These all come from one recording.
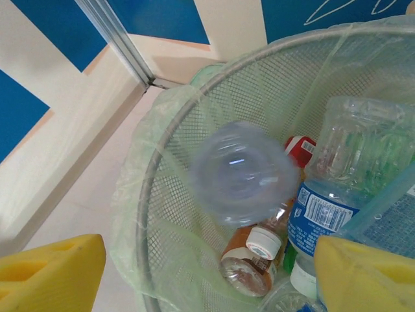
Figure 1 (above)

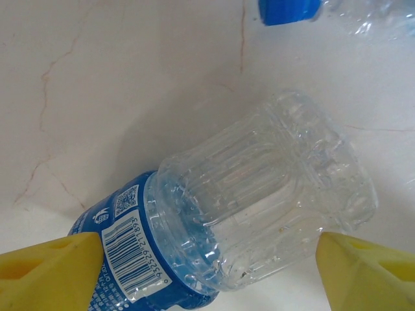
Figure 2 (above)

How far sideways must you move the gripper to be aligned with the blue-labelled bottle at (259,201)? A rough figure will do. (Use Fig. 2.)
The TCP must translate sideways to align with the blue-labelled bottle at (259,201), by 3 centimeters right.
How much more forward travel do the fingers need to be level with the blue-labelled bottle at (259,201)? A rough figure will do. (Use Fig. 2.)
The blue-labelled bottle at (259,201) lies ahead of the gripper tips, along the gripper axis, by 4 centimeters.
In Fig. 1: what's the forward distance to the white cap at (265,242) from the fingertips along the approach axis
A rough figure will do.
Looking down the gripper's axis, the fingertips are behind the white cap at (265,242) by 10 centimeters.
